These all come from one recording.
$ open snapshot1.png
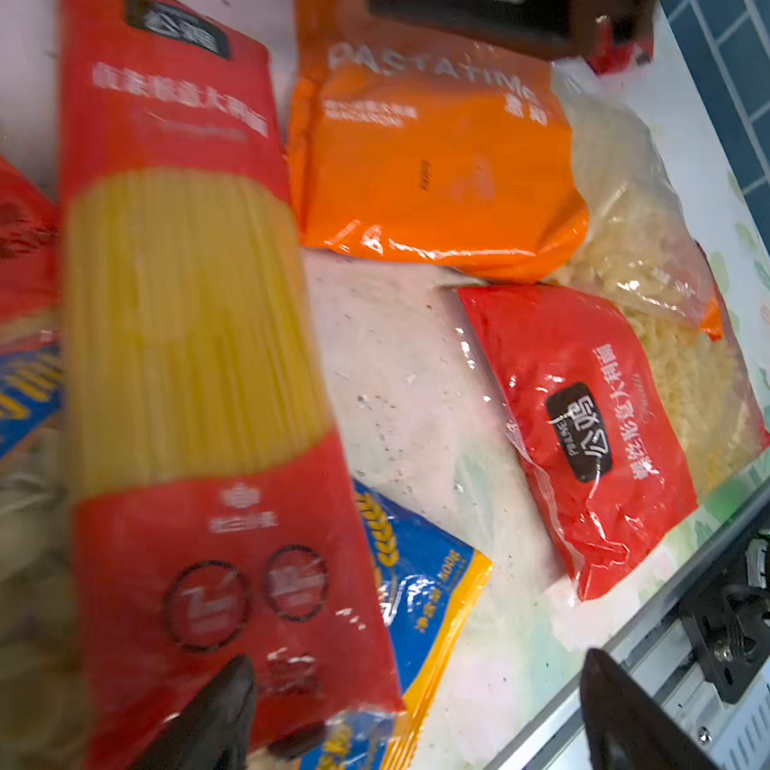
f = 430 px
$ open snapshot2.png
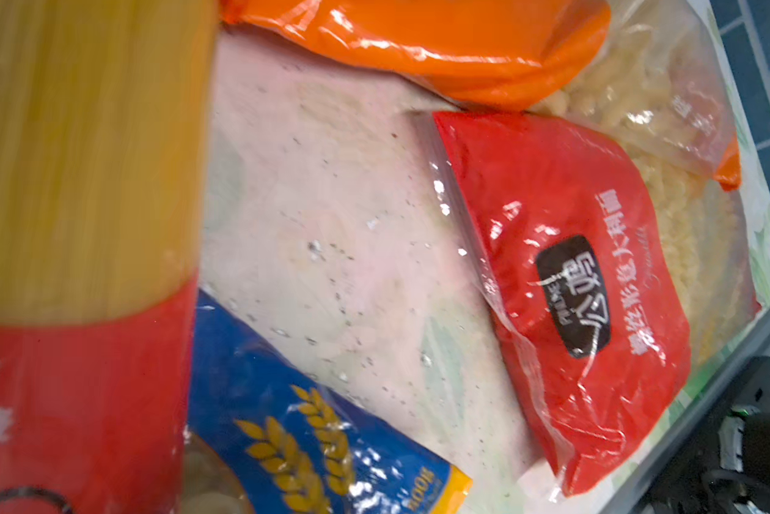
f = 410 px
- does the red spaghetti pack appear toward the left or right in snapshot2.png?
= right
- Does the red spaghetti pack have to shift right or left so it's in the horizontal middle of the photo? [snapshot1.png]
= left
